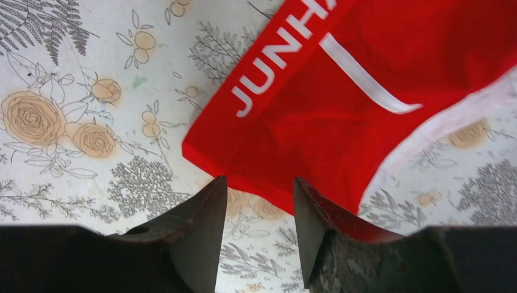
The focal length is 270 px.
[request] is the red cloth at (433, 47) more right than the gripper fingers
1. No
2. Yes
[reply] 2. Yes
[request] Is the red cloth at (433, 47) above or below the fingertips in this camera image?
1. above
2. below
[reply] 1. above
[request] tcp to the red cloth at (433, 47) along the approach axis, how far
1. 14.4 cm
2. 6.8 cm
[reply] 2. 6.8 cm
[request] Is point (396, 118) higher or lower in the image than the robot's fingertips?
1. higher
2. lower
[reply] 1. higher
